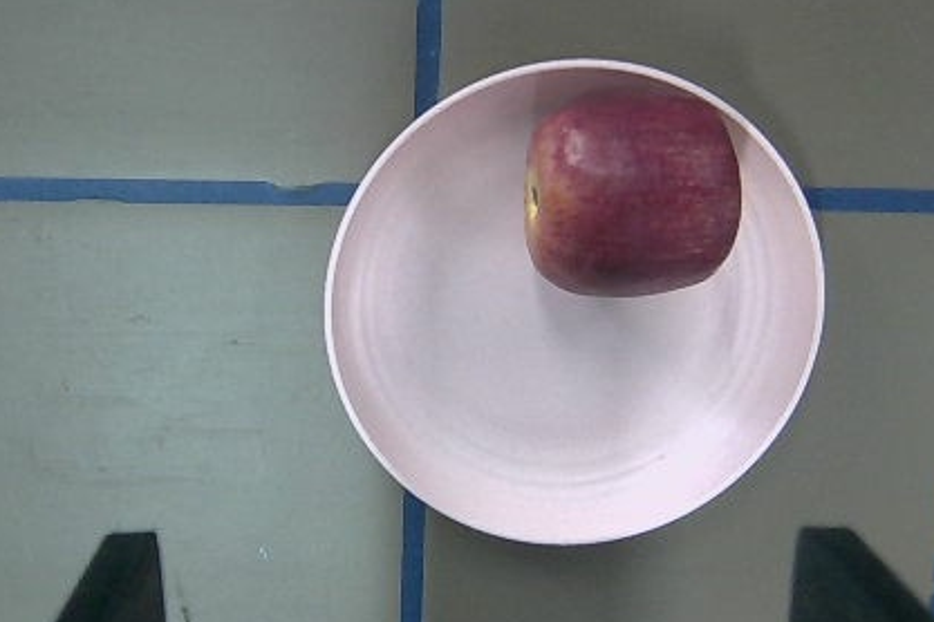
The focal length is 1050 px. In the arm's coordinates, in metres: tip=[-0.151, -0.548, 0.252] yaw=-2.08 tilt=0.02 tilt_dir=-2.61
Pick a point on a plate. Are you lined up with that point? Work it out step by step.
Plate: pixel (516, 426)
Going straight down, the gripper lands at: (430, 258)
Offset right in the image ≈ 0.035 m
Offset up in the image ≈ -0.073 m
Image right, in the arm's axes = (cos(yaw), sin(yaw)) = (cos(-2.08), sin(-2.08)) = (-0.487, -0.873)
Image up, in the arm's axes = (-sin(yaw), cos(yaw)) = (0.873, -0.487)
Move = offset right · image right + offset up · image up = 0.035 · (-0.487, -0.873) + (-0.073) · (0.873, -0.487) = (-0.081, 0.005) m
New position = tip + move = (-0.151, -0.548) + (-0.081, 0.005) = (-0.232, -0.543) m
Length of the move = √((-0.081)² + 0.005²) = 0.081 m
Lined up (within 0.02 m)? 0.081 ≥ 0.02, so no
